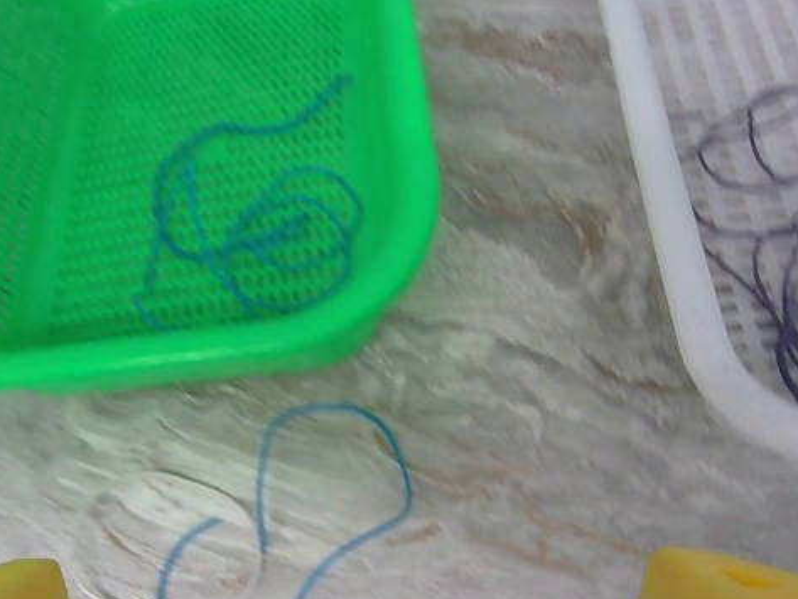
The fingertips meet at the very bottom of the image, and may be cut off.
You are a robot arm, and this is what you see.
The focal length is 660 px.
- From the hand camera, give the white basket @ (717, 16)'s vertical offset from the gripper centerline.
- Moving 79mm up aligns it.
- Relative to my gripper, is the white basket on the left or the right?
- right
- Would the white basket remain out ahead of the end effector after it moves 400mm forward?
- No.
